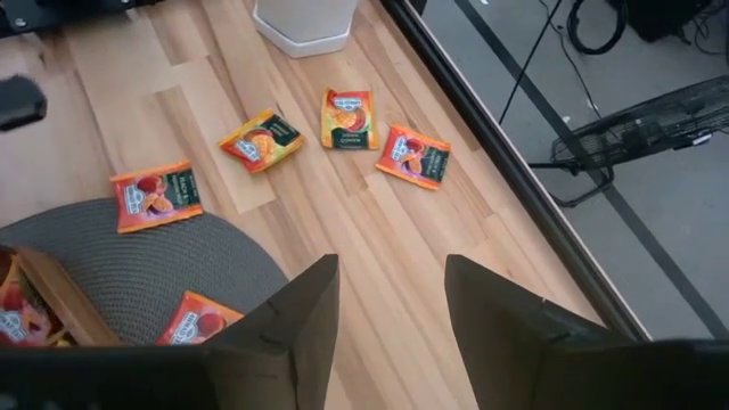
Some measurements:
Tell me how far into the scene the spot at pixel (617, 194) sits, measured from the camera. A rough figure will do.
150 centimeters.
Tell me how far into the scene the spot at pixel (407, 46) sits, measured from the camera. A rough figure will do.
50 centimeters.
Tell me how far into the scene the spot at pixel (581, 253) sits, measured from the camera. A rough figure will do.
40 centimeters.
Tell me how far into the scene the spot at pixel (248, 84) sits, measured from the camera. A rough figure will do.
44 centimeters.
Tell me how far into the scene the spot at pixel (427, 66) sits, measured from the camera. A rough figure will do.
48 centimeters.
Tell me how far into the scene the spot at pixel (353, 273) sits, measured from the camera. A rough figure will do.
38 centimeters.
